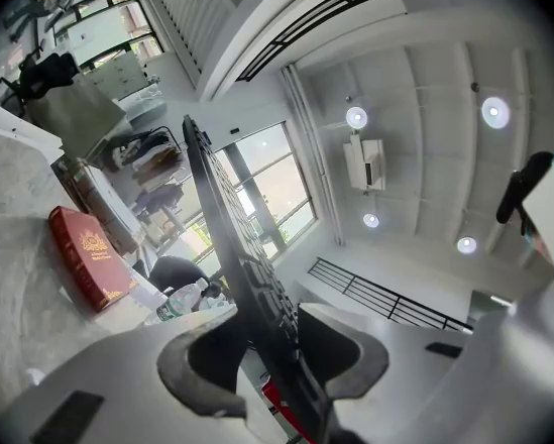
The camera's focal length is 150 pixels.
What's the spatial distance between point <275, 229> and point <396, 198>? [meters] -> 3.50
Tell me: point <396, 198> or point <249, 134>, which is nearer the camera? -> point <249, 134>
From this vantage point, how far off is point <229, 271>? [meters] -> 0.08
Can you tell how much farther the camera is from point <402, 258> than from point <389, 113>? [meters] -> 1.27
